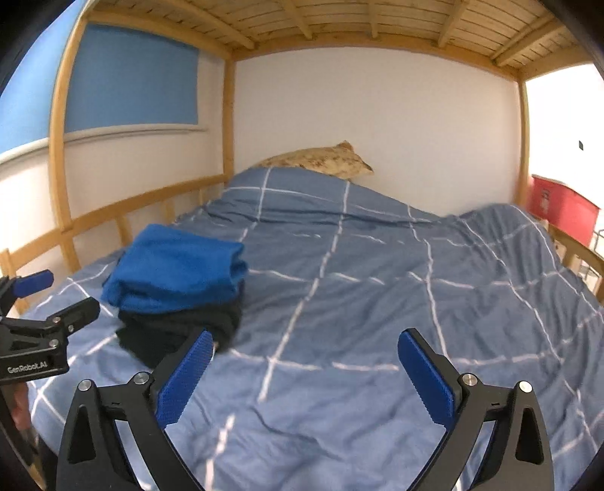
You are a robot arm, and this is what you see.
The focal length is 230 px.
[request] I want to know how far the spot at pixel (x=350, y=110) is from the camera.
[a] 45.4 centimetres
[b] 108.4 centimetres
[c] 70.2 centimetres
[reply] [b]
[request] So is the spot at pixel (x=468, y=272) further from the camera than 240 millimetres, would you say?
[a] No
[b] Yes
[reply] [b]
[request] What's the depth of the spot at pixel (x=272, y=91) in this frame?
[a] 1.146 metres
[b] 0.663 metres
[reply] [a]
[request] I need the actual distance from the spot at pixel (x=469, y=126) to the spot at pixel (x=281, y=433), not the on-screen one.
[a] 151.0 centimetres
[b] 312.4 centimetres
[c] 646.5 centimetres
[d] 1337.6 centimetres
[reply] [a]
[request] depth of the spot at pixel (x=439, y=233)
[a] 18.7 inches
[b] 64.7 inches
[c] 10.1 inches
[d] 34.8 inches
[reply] [d]
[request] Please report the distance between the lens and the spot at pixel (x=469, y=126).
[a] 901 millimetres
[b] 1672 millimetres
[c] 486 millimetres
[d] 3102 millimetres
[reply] [a]
